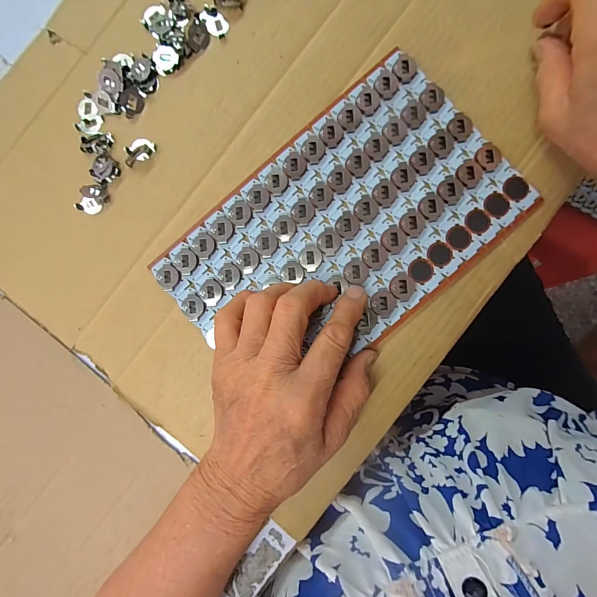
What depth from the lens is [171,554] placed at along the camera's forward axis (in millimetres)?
196

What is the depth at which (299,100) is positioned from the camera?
9.97 inches

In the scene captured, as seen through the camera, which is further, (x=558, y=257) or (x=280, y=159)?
(x=558, y=257)

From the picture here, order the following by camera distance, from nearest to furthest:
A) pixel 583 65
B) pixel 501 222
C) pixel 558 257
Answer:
pixel 583 65
pixel 501 222
pixel 558 257

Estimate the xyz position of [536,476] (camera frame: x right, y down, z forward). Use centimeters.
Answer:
(15.5, 11.7, 21.5)

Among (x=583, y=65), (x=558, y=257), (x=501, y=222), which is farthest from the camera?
(x=558, y=257)

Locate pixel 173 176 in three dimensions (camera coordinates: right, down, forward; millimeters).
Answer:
(-99, -96, 259)

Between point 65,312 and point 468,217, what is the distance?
1.033 feet

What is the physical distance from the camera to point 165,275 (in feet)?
0.814

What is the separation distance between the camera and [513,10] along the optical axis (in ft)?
0.806

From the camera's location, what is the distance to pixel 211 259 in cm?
24.9

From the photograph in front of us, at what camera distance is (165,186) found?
259 mm

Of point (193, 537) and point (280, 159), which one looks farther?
point (280, 159)

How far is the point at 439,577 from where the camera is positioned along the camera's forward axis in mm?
177

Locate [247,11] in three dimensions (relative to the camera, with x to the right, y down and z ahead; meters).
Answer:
(-0.040, -0.226, 0.259)

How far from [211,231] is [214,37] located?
15.5 centimetres

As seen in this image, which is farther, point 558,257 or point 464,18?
point 558,257

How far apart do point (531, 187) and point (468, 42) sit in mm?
121

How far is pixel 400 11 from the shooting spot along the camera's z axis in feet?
0.822

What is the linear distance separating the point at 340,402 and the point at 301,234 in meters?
0.123

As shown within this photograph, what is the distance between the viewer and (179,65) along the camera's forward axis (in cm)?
25.8

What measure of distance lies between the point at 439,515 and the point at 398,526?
0.090 feet

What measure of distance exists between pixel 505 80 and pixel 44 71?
362 mm
